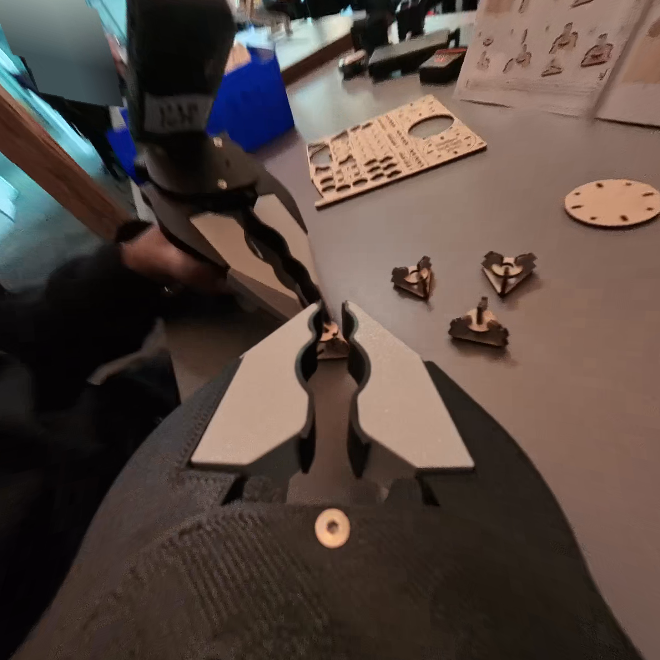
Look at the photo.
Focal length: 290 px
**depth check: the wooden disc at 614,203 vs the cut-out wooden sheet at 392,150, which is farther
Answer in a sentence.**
Measured from the camera, the farther of the wooden disc at 614,203 and the cut-out wooden sheet at 392,150 is the cut-out wooden sheet.

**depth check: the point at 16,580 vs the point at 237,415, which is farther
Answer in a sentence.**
Measured from the camera, the farther of the point at 16,580 and the point at 237,415 is the point at 16,580.

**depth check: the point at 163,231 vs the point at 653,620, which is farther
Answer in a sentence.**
Measured from the camera, the farther of the point at 163,231 and the point at 653,620 is the point at 163,231.

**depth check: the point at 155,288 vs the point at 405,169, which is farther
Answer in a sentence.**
Measured from the camera, the farther of the point at 155,288 and the point at 405,169 is the point at 405,169.

